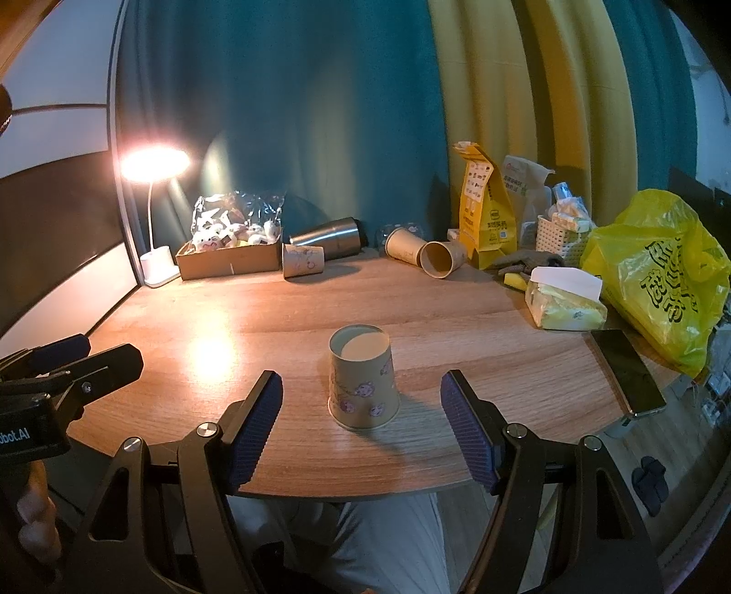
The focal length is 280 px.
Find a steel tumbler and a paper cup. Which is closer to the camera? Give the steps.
Steel tumbler: at (329, 236), depth ≈ 61.8 cm
Paper cup: at (363, 379), depth ≈ 22.7 cm
Depths: 22.7 < 61.8
Closer: paper cup
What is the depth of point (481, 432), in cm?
7.6
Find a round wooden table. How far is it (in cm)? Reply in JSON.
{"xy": [274, 320], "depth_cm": 43.0}
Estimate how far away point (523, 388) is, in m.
0.273
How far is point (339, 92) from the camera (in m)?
0.526
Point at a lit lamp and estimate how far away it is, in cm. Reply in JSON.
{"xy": [156, 162], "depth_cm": 48.2}
